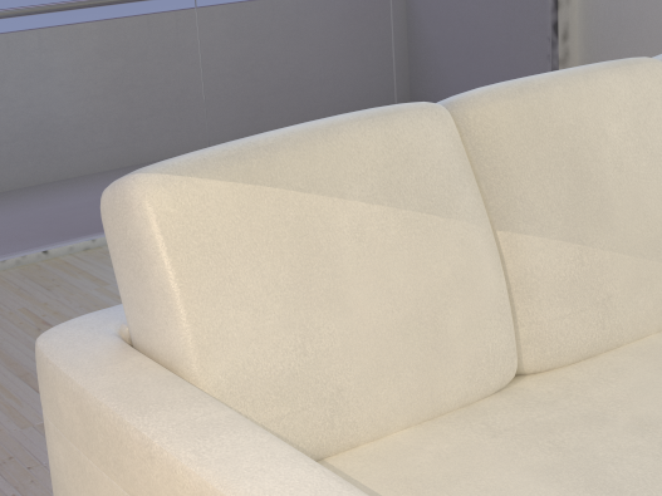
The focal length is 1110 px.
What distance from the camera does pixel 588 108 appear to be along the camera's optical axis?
209 cm

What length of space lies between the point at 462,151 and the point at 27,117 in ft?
8.24

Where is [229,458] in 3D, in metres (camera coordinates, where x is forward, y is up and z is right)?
(1.32, -0.25, -0.12)

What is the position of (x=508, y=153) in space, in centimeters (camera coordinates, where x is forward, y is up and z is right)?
(198, 17, 31)

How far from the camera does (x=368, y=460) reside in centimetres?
170

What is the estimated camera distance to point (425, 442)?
1746 millimetres

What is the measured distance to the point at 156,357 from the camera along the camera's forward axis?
1.66m

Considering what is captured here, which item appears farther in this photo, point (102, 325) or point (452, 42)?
point (452, 42)

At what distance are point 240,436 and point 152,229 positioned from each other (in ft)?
1.24

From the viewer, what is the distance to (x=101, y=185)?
14.0 ft

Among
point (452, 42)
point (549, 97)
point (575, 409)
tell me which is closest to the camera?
point (575, 409)

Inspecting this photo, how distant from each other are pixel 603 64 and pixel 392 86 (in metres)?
2.92

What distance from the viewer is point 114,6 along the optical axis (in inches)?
164

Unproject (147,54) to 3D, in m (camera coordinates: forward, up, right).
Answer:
(4.29, 0.76, -0.72)

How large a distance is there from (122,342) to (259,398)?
237mm

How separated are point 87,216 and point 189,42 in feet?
2.65

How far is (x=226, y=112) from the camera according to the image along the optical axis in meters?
4.56

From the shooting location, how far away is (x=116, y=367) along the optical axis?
1.60 m

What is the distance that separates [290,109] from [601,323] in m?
2.87

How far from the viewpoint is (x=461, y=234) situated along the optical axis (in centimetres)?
188

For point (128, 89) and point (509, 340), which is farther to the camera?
point (128, 89)

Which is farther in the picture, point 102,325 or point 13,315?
point 13,315

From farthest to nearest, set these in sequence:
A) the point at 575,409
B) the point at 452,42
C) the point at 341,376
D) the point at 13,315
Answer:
the point at 452,42 → the point at 13,315 → the point at 575,409 → the point at 341,376
